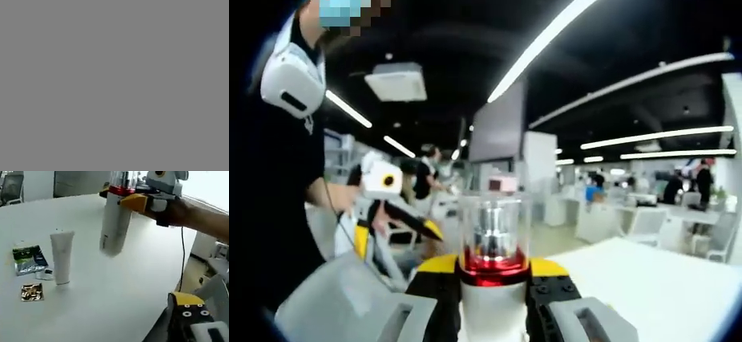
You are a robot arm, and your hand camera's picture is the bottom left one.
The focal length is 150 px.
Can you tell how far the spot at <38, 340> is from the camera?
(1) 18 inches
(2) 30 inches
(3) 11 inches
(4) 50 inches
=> (3) 11 inches
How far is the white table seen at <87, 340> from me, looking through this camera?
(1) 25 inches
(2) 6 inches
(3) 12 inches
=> (3) 12 inches
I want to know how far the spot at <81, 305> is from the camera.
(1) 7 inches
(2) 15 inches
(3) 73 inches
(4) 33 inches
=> (2) 15 inches
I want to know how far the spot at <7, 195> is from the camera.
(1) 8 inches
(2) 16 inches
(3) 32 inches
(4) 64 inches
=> (4) 64 inches
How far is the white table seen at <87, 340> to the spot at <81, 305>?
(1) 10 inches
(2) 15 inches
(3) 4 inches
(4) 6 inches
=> (3) 4 inches
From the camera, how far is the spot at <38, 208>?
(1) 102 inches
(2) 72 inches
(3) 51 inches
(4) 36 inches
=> (4) 36 inches
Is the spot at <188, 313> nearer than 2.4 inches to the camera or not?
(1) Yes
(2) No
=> (2) No
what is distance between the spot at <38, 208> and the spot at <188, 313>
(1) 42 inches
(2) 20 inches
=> (1) 42 inches
